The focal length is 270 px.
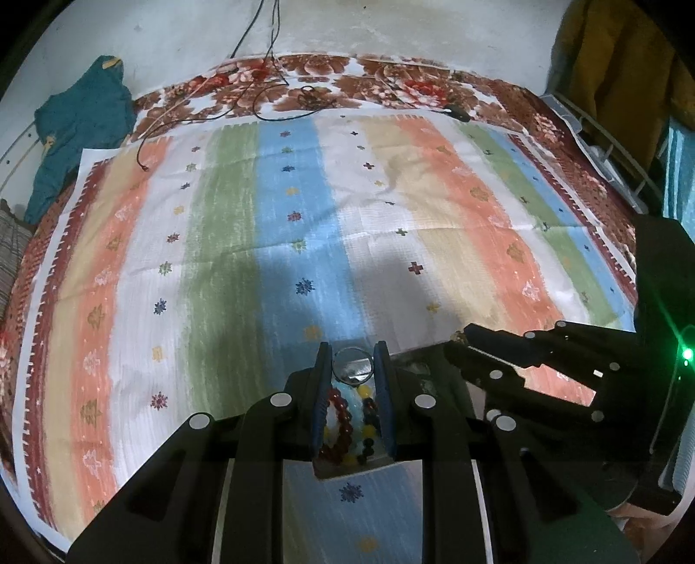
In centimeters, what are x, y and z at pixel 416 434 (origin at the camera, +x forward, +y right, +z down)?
(6.7, 1.8, 4.3)

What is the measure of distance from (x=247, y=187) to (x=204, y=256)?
14.2cm

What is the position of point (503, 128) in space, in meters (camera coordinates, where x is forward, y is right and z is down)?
(0.657, 0.494, -0.516)

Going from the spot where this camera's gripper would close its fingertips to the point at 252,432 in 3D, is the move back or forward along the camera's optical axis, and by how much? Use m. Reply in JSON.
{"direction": "back", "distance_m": 0.069}

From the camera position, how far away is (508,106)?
0.690m

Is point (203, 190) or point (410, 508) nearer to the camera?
point (410, 508)

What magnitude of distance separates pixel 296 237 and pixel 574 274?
1.604 feet

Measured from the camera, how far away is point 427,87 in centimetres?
64.4

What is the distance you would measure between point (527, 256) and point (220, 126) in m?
0.683

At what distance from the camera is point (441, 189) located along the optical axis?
422 millimetres

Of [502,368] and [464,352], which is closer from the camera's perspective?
[502,368]

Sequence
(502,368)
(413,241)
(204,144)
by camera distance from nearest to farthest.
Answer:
(502,368) → (413,241) → (204,144)

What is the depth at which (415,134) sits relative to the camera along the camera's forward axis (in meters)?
0.520

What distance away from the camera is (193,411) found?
8.42 inches

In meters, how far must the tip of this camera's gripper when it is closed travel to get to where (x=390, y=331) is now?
0.165

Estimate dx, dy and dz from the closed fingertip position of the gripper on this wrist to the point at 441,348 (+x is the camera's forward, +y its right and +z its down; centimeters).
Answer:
(10.1, 8.2, 2.2)

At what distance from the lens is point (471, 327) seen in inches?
6.62

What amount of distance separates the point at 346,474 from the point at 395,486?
0.268 feet

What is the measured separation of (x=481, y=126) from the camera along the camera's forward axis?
623 millimetres

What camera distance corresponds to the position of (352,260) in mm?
331

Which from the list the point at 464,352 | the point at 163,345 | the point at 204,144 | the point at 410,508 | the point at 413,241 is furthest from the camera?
the point at 204,144

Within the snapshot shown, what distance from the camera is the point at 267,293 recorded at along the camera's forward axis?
29.7 centimetres

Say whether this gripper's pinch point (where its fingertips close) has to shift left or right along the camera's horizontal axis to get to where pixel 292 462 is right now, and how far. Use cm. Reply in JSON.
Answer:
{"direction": "left", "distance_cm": 5.6}

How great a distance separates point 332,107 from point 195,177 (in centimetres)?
38.0

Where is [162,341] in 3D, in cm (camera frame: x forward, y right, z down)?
(24.5, -21.8, 6.3)

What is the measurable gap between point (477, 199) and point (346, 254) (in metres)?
0.274

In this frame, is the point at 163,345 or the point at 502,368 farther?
the point at 163,345
